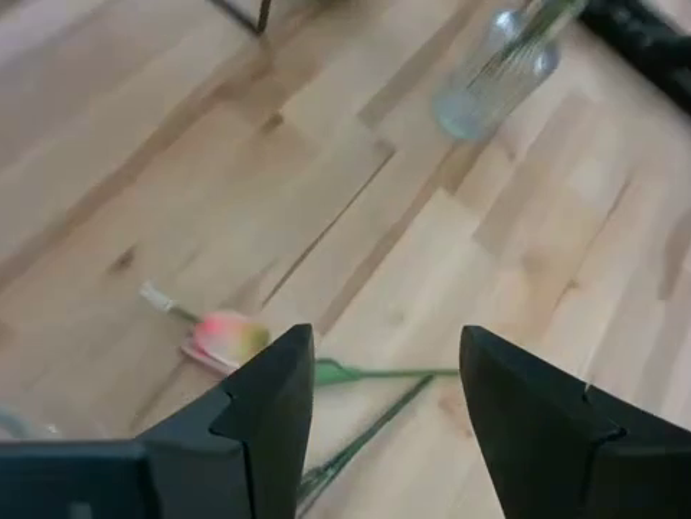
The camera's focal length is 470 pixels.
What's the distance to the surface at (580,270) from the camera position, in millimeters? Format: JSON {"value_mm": 455}
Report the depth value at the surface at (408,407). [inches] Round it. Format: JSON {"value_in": 13}
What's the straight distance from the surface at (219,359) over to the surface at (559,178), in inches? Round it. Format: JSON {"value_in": 16}
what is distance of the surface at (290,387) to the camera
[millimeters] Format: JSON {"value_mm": 77}
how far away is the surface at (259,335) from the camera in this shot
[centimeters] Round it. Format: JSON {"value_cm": 32}
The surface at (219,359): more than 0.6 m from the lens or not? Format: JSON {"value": false}
